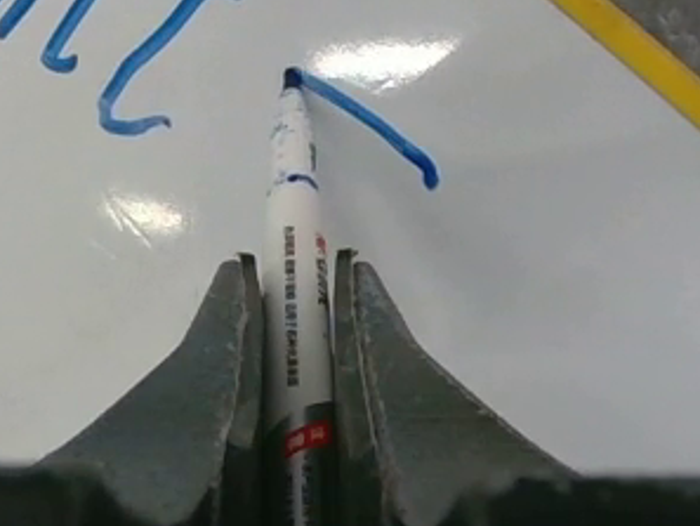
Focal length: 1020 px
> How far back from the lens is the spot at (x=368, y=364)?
roughly 10.0 cm
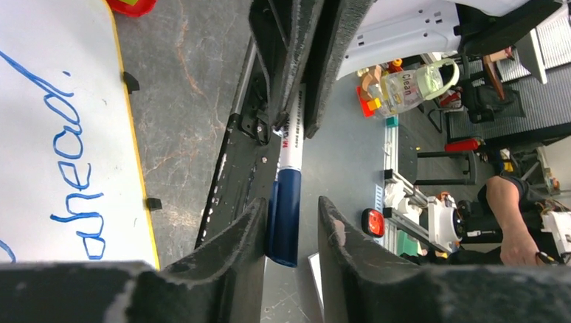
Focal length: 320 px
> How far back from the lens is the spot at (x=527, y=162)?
roughly 401.9 cm
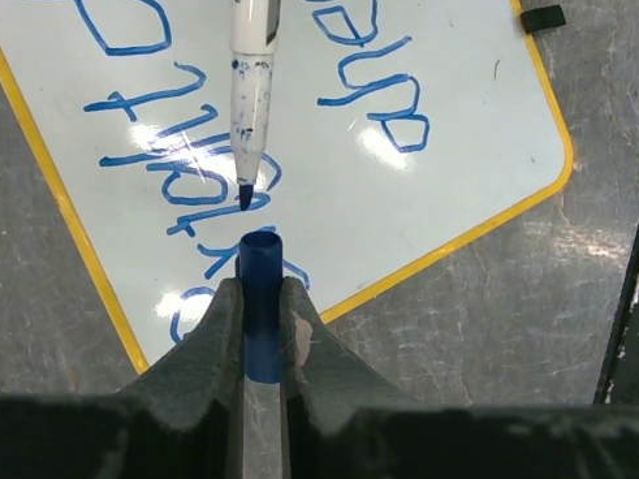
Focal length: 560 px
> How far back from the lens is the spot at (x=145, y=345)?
roughly 24.3 cm
